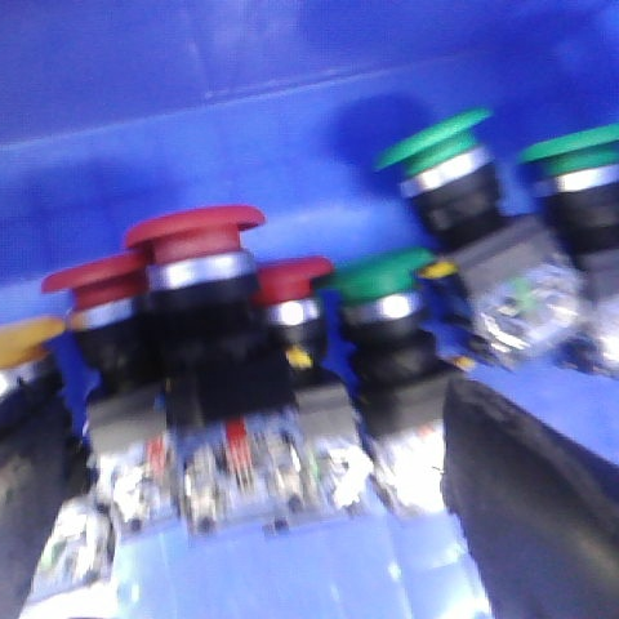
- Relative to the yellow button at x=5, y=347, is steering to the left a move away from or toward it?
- toward
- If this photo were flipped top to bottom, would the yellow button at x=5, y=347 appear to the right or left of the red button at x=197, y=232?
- left
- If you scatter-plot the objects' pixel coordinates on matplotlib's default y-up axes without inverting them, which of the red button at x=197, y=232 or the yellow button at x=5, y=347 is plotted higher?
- the yellow button
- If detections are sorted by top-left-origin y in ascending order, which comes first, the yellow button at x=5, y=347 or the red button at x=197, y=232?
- the red button
